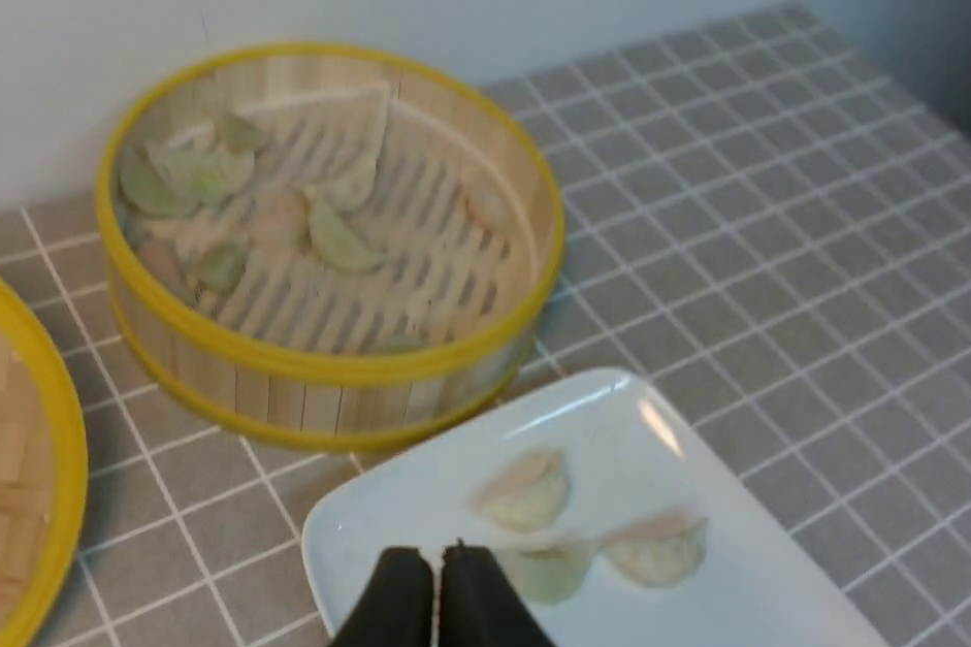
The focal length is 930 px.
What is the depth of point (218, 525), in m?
0.463
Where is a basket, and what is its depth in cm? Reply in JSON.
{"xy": [266, 352], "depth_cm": 44.2}
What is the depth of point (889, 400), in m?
0.599
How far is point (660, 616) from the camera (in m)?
0.458
